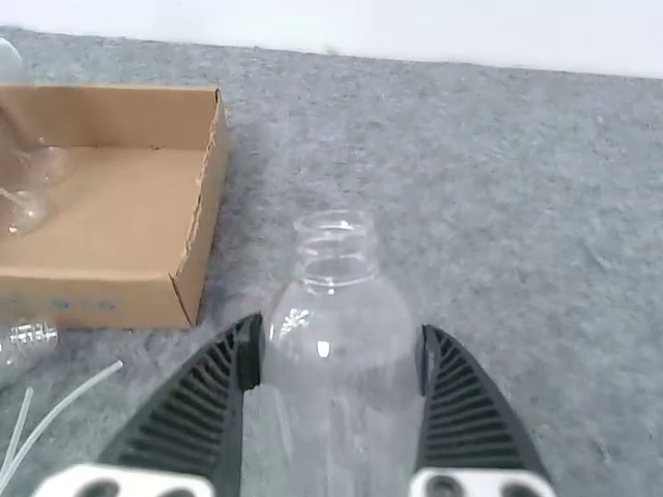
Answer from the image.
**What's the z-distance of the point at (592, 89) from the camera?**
16.5 inches.

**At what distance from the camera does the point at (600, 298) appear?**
11.3 inches.

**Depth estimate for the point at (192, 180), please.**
13.7 inches.

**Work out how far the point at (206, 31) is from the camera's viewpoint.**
17.7 inches.

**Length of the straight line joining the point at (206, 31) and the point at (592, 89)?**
14.2 inches.

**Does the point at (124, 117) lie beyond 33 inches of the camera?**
No.

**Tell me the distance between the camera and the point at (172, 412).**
3.6 inches.

